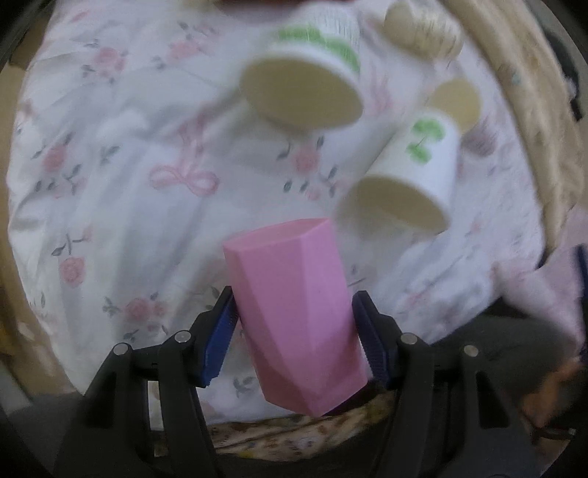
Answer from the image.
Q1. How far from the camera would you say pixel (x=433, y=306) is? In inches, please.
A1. 7.6 in.

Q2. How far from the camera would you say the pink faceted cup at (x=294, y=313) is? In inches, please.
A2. 3.9 in.

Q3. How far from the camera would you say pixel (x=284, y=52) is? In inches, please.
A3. 3.1 in.

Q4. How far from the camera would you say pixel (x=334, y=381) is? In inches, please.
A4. 4.0 in.

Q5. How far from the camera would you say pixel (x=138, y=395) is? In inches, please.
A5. 2.0 in.

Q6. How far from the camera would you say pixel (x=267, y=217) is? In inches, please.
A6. 5.8 in.

